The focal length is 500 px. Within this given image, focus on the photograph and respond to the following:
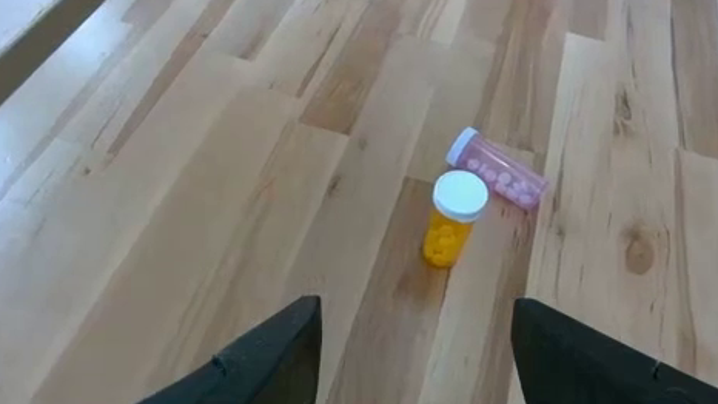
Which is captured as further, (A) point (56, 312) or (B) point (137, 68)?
(B) point (137, 68)

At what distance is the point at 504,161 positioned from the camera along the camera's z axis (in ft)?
1.06

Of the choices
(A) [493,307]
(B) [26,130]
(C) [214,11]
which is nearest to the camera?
(A) [493,307]

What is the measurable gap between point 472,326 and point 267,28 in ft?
0.93

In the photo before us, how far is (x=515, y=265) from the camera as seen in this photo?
0.30m

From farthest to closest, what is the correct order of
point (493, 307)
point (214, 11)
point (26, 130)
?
point (214, 11)
point (26, 130)
point (493, 307)

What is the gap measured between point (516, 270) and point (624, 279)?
0.07 meters

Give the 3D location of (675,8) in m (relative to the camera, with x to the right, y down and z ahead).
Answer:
(0.294, -0.179, 0.459)

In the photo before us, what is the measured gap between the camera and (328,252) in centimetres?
29.7

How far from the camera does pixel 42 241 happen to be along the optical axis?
293mm

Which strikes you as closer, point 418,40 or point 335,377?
point 335,377

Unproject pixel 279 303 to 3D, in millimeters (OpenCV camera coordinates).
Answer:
(-44, 56, 277)

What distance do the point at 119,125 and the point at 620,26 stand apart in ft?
1.36

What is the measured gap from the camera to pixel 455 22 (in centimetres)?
42.8

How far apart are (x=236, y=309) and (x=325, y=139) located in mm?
133

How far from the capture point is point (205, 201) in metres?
0.31

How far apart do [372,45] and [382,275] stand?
20.3 centimetres

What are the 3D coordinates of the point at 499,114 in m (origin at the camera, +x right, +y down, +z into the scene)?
(0.104, -0.064, 0.368)

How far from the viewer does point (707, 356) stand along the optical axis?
26.6 cm

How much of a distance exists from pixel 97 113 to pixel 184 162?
7.7cm

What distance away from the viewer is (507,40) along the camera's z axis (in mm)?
418

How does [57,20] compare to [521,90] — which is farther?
[521,90]

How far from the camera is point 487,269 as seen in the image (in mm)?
294
